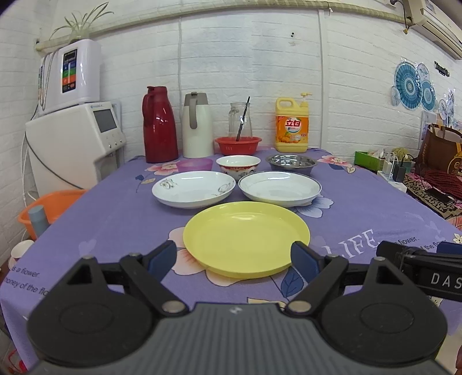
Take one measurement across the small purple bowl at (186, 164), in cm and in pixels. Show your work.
True size ≈ 9.6 cm
Edges: (176, 166), (212, 163)
Apparent size = √((212 − 176)² + (166 − 163)²) = 36 px
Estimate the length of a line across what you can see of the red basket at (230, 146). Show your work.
True size ≈ 14.6 cm
Edges: (219, 146), (257, 145)
Apparent size = √((257 − 219)² + (146 − 145)²) = 38 px
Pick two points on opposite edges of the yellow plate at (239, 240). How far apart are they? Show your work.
True size ≈ 17.6 cm
Edges: (183, 240), (309, 240)
Apparent size = 309 − 183 = 126 px
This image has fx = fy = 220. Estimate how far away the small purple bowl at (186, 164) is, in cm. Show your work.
Depth = focal length × true size ÷ apparent size = 220 × 9.6 ÷ 36 = 58.7 cm
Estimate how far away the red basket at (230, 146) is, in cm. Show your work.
Depth = focal length × true size ÷ apparent size = 220 × 14.6 ÷ 38 = 84.5 cm
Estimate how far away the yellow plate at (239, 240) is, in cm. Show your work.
Depth = focal length × true size ÷ apparent size = 220 × 17.6 ÷ 126 = 30.7 cm
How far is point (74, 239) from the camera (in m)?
0.294
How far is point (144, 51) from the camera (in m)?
0.753
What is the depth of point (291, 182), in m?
0.502
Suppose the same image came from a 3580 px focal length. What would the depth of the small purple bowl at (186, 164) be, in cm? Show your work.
Depth = focal length × true size ÷ apparent size = 3580 × 9.6 ÷ 36 = 954.7 cm
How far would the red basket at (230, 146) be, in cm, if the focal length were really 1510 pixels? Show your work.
Depth = focal length × true size ÷ apparent size = 1510 × 14.6 ÷ 38 = 580.2 cm
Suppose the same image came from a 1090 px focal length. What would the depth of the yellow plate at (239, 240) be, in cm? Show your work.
Depth = focal length × true size ÷ apparent size = 1090 × 17.6 ÷ 126 = 152.3 cm
